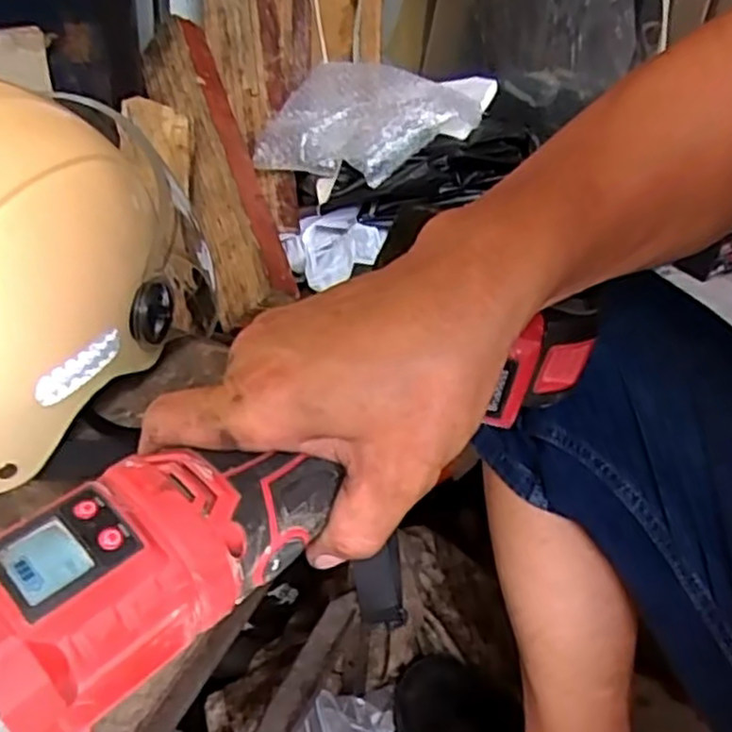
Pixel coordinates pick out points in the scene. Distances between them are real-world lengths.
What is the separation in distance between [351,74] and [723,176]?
0.857m

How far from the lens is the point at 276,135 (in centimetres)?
100.3

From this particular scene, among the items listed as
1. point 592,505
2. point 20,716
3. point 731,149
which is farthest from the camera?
point 592,505

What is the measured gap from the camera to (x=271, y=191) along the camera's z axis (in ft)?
3.381

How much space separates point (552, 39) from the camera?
1.303 meters

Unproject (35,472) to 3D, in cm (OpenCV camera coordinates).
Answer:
(-17.1, 5.5, 38.7)

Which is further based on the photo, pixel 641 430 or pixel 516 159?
pixel 516 159

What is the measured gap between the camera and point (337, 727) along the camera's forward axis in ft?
2.093

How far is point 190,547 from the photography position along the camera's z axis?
9.84 inches

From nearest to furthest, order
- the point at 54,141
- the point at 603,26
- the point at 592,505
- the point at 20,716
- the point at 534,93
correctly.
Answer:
the point at 20,716 < the point at 54,141 < the point at 592,505 < the point at 534,93 < the point at 603,26

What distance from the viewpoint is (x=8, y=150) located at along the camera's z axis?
0.361 meters

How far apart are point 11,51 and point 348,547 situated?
74.5cm

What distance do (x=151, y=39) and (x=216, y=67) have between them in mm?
101

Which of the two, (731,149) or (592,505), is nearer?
(731,149)

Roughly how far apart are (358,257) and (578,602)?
0.612 m

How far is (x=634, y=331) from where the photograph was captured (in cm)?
44.1

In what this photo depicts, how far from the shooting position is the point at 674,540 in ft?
1.367

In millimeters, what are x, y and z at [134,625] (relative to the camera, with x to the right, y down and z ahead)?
(-73, 82, 237)

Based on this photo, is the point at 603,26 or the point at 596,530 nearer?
the point at 596,530

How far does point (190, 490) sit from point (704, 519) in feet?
0.952

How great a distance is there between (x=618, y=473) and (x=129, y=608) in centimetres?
30.0

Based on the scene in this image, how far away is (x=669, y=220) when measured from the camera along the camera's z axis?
31.9 cm

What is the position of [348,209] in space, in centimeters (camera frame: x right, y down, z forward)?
(-2.4, -21.2, 101.7)
